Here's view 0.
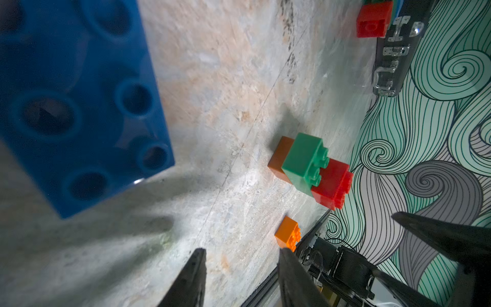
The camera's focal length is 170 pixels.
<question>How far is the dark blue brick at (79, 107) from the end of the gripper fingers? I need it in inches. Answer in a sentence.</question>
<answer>Distance is 3.6 inches.</answer>
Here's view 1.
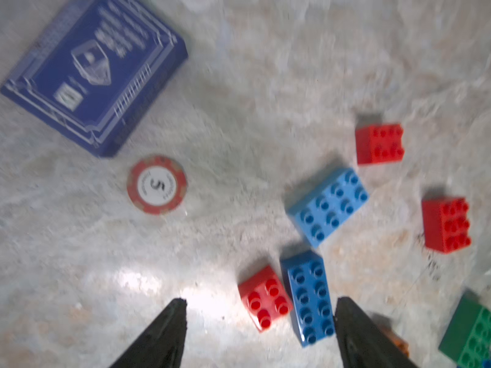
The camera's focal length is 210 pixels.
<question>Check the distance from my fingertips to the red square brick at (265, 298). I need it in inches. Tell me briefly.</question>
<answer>2.7 inches, roughly.</answer>
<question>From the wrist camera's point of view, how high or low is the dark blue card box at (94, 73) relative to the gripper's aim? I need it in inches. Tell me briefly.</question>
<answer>Should be 3.5 inches up.</answer>
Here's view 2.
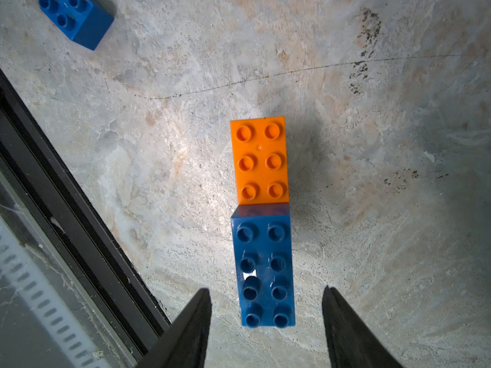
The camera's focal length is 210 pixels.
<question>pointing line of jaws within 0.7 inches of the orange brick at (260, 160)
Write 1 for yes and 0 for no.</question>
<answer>0</answer>
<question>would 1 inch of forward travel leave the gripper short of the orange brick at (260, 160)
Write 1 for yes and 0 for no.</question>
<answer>1</answer>
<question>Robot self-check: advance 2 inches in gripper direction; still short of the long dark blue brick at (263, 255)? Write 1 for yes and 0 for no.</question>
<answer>0</answer>
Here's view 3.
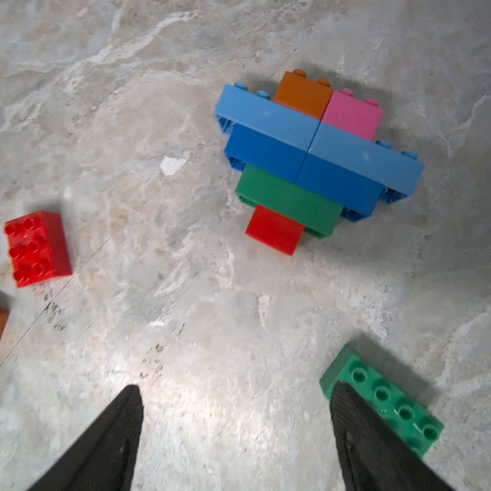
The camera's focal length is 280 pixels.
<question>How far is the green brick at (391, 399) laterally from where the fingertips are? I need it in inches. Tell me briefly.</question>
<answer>Just about 3.8 inches to the right.</answer>
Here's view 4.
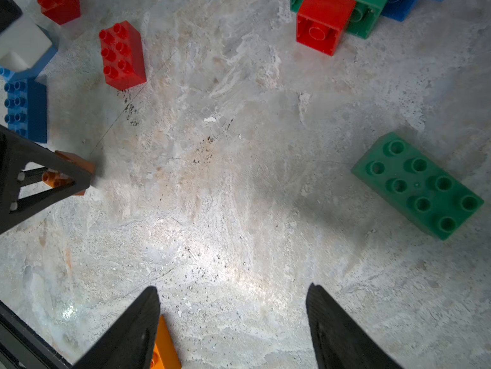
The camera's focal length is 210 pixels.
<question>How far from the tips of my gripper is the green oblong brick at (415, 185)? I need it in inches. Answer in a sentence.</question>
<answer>I'd put it at 5.2 inches.</answer>
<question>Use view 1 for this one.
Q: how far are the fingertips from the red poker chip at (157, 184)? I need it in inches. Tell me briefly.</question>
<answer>4.3 inches.</answer>
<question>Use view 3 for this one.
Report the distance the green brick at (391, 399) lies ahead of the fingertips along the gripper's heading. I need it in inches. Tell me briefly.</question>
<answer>Roughly 1.9 inches ahead of the tips.</answer>
